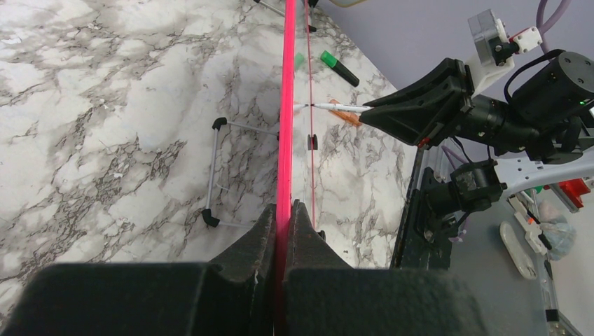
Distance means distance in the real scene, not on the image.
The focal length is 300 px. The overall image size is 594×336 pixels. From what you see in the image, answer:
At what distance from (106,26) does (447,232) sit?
27.50 inches

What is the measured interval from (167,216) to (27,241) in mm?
119

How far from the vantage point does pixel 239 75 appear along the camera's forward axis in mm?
492

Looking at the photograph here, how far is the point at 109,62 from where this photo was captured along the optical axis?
37.1 cm

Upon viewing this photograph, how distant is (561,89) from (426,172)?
40.3 centimetres

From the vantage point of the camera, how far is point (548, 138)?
1.207ft

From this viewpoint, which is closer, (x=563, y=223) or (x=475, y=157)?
(x=475, y=157)

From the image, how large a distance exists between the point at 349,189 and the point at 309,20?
1.334 feet

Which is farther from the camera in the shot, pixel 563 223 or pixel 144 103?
pixel 563 223

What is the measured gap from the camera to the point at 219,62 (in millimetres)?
477

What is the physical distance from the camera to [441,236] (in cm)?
63.1

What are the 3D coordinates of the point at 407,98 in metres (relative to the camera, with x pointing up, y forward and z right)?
(0.094, 0.385, 0.137)

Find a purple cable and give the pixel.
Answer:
(557, 15)

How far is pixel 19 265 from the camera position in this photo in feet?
0.832

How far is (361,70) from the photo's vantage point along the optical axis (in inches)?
28.93

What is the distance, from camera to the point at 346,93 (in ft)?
2.150

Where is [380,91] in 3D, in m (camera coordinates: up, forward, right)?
(0.199, 0.748, 0.198)

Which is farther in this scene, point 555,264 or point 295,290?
point 555,264
